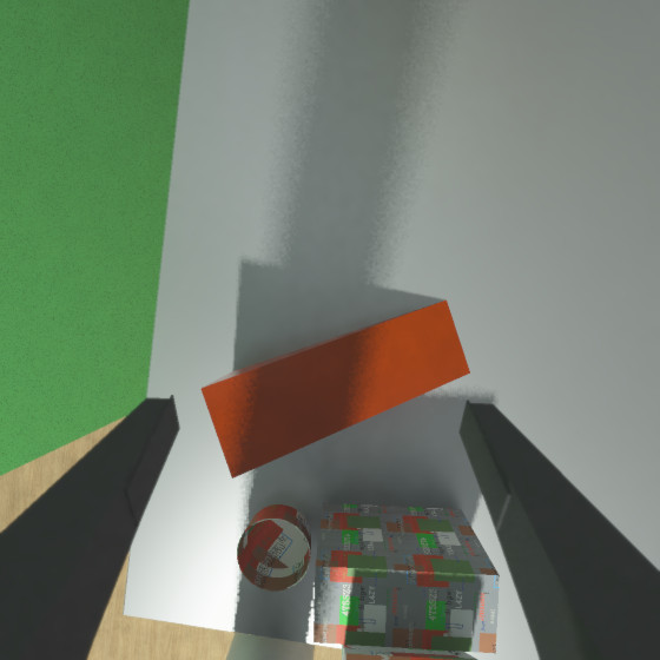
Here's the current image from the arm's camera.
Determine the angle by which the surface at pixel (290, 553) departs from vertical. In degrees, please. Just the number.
90
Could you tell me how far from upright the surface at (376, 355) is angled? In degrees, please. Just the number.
67
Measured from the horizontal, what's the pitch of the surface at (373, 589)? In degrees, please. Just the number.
0
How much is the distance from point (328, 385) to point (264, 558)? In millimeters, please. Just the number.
183
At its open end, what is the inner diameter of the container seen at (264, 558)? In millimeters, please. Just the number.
61
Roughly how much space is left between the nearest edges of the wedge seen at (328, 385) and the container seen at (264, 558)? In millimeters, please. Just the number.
58
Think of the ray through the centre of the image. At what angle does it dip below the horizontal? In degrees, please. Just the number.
87
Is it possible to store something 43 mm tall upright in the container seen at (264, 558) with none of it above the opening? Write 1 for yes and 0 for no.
0
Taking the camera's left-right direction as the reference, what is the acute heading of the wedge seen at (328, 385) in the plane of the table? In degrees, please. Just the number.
19
